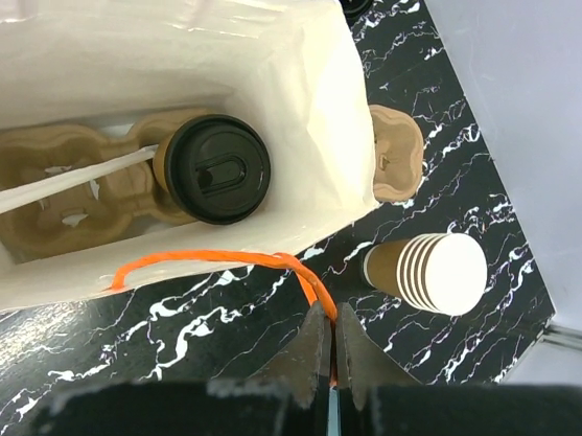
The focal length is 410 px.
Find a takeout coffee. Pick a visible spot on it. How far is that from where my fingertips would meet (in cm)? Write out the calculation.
Where the fingertips would meet: at (332, 308), depth ≈ 14.9 cm
Takeout coffee: at (213, 168), depth ≈ 32.3 cm
Forward = object depth - fingertip depth = 32.3 - 14.9 = 17.4 cm
Right of the fingertips ≈ -9.6 cm
Down from the fingertips ≈ -8.8 cm
Total distance = √(forward² + right² + down²) = √(17.4² + (-9.6)² + (-8.8)²) = 21.7 cm
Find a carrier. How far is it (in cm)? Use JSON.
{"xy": [61, 215], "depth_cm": 34.9}
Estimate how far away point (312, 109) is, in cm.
27.0
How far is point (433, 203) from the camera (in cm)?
60.1
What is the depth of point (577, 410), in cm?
3.3
